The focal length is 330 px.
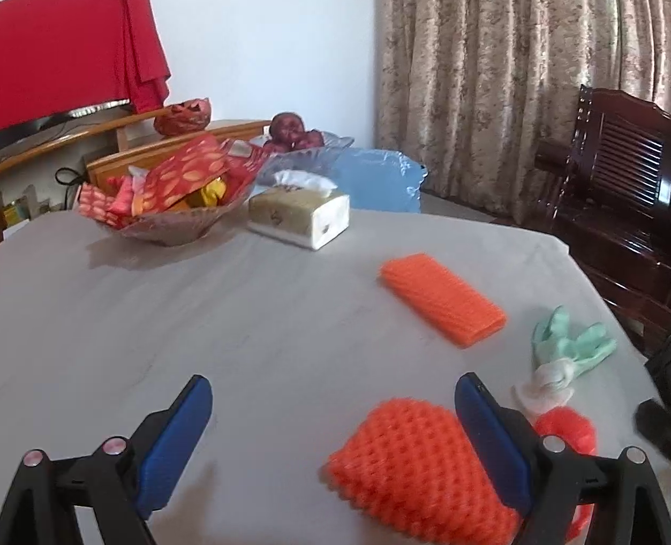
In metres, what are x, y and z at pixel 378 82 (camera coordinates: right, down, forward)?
(0.346, -1.521, 2.302)

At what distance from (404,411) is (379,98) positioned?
261.1cm

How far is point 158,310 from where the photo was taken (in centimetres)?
31.0

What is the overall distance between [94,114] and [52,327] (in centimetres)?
114.1

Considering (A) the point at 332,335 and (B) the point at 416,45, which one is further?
(B) the point at 416,45

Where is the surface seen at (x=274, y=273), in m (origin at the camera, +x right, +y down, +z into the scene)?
(-0.070, 0.001, 0.372)

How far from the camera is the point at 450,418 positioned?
0.565 ft

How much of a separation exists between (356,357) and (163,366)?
16.5 cm

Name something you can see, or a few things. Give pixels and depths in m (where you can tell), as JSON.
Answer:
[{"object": "orange foam net", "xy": [419, 478]}, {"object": "grey table", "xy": [173, 307], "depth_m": 0.315}]

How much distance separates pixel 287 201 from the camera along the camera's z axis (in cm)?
41.2

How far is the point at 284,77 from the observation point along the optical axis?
5.782 ft

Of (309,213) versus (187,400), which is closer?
(187,400)

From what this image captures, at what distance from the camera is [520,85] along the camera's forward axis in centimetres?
150.2

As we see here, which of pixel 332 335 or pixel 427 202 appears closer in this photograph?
pixel 332 335

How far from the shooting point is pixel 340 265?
0.39 meters

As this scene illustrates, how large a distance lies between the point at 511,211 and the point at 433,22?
4.515ft

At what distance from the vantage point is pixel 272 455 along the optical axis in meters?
0.18

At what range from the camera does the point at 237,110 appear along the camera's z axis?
1649 millimetres
